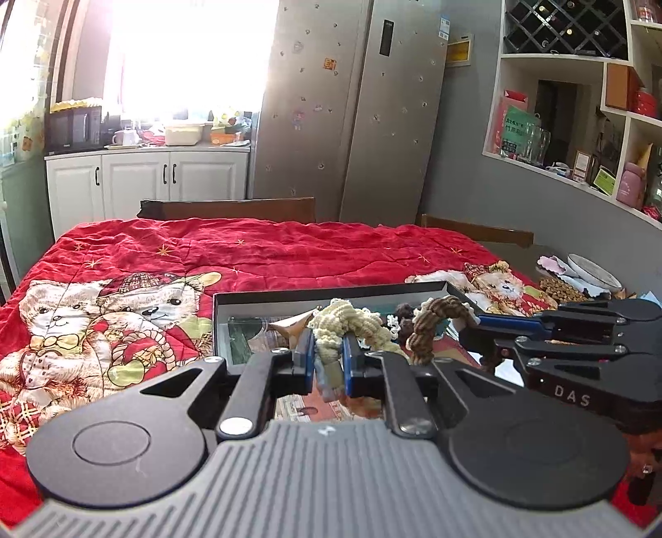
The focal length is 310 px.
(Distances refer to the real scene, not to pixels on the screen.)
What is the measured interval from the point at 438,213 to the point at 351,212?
1.624ft

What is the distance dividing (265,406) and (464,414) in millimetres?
49

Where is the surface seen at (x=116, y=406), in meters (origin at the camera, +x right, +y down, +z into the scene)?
(-0.053, 0.036, 0.058)

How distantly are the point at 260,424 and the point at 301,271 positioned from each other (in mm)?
413

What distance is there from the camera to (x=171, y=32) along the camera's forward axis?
1.508 metres

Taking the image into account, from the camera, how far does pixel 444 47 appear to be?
4.250 ft

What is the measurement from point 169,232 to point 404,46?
1.448 metres

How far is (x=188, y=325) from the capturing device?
31.7 centimetres

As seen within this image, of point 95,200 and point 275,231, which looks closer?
point 275,231

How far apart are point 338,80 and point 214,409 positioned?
1492 mm

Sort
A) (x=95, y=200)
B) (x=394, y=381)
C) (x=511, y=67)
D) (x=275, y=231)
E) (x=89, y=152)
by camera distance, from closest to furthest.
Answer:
(x=394, y=381) < (x=275, y=231) < (x=511, y=67) < (x=89, y=152) < (x=95, y=200)

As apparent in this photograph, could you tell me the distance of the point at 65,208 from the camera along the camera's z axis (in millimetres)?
1405

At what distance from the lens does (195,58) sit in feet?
5.441

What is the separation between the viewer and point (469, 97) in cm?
131.2

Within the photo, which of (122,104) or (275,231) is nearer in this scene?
(275,231)

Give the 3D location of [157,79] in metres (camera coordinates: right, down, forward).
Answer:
(-1.207, -1.297, 1.644)

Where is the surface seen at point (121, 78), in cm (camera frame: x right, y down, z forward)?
(-146.8, -131.1, 152.4)

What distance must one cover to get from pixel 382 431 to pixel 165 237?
530 millimetres

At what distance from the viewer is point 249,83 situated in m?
1.820

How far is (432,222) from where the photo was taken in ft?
2.788

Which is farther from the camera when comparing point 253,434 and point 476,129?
point 476,129

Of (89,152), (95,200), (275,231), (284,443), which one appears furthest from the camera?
(95,200)

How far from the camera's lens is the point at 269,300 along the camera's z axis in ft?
1.126
